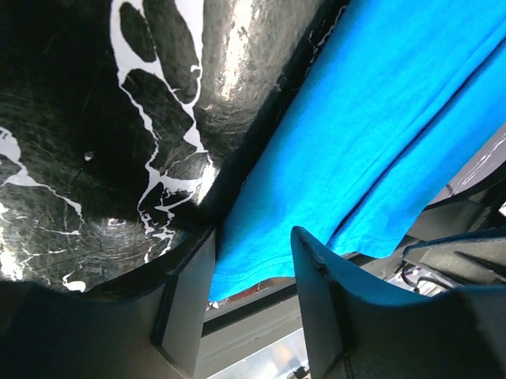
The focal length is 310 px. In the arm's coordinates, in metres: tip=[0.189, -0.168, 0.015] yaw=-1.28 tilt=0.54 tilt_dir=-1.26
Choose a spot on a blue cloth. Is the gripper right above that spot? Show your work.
Blue cloth: at (401, 98)
Going straight down, the gripper lands at: (250, 232)
Gap right in the picture ≈ 0.083 m
Gap up in the picture ≈ 0.047 m
Picture right, in the arm's axes = (cos(yaw), sin(yaw)) = (cos(-1.28), sin(-1.28)) = (0.287, -0.958)
Picture up, in the arm's axes = (-sin(yaw), cos(yaw)) = (0.958, 0.287)
Move = gap right * picture right + gap up * picture up = 0.083 * (0.287, -0.958) + 0.047 * (0.958, 0.287) = (0.069, -0.066) m
Target = tip + move = (0.189, -0.168) + (0.069, -0.066) = (0.258, -0.234) m
Length of the move = sqrt(0.069^2 + (-0.066)^2) = 0.095 m
Lined up (within 0.02 m)? 0.095 >= 0.02, so no
